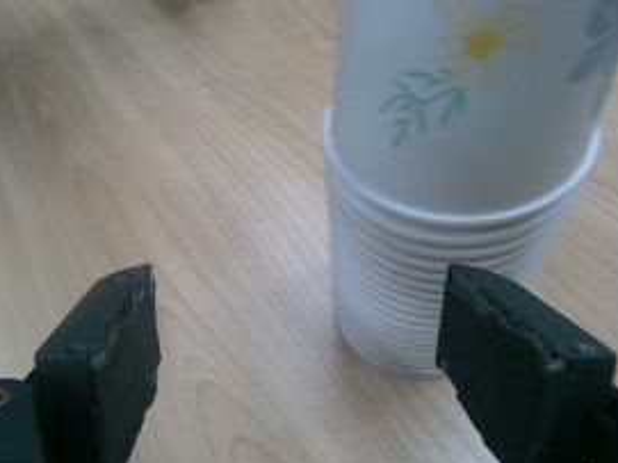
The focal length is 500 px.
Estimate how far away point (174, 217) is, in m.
0.28
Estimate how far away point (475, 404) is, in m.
0.09
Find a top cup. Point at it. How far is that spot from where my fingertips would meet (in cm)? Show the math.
Where the fingertips would meet: pixel (298, 302), depth: about 11.2 cm
Top cup: pixel (473, 85), depth: about 9.9 cm
Forward = object depth - fingertip depth = 9.9 - 11.2 = -1.3 cm
Right of the fingertips: about 3.4 cm
Down from the fingertips: about -4.4 cm
Straight-line distance = sqrt(forward^2 + right^2 + down^2) = sqrt((-1.3)^2 + 3.4^2 + (-4.4)^2) = 5.7 cm
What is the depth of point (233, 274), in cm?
24.8
